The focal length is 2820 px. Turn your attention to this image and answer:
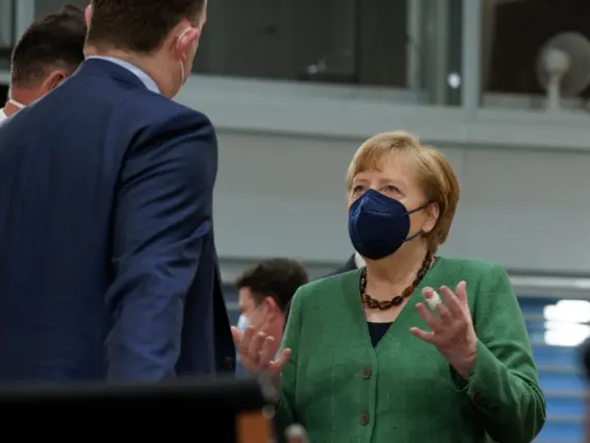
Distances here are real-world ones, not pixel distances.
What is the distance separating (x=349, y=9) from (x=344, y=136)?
1.20 m

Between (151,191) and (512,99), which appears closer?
(151,191)

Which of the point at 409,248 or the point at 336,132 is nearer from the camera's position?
the point at 409,248

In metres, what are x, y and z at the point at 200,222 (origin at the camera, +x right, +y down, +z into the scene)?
(-0.15, 0.00, 4.61)

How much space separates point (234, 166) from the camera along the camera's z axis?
1450 centimetres

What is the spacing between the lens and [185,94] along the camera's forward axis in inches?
567

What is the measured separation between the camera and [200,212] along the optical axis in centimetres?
460

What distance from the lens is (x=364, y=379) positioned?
556 cm

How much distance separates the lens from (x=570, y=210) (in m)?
15.2

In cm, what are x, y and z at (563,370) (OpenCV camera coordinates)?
(153, 85, 1606)

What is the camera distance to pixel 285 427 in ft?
18.5

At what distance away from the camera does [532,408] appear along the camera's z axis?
17.8ft

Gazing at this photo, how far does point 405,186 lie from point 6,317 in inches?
58.5

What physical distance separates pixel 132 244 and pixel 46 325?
0.70ft

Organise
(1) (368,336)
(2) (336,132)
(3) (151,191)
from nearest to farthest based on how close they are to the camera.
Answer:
(3) (151,191) → (1) (368,336) → (2) (336,132)

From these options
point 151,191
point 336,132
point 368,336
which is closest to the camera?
point 151,191

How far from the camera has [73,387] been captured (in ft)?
9.74

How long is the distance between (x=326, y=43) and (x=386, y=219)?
32.2ft

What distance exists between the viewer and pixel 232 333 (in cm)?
505

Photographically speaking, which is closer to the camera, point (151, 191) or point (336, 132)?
point (151, 191)

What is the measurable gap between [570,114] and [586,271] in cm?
88

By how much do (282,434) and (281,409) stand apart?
0.05 metres

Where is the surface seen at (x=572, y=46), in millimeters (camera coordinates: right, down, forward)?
(1554, -978, 15777)
